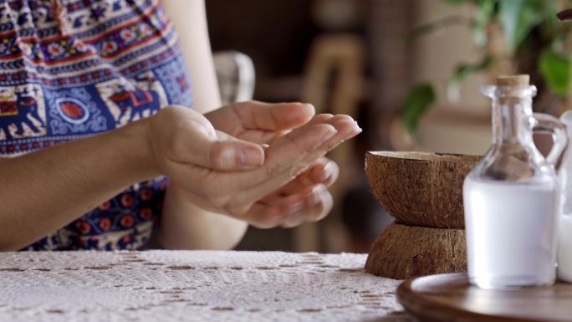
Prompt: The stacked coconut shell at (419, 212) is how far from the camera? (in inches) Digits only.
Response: 47.8

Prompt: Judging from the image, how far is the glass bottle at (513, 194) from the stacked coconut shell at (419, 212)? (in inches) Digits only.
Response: 6.3

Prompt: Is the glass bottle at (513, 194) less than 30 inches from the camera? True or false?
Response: false

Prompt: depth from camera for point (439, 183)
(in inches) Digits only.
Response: 47.2

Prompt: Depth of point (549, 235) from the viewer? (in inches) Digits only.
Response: 42.5

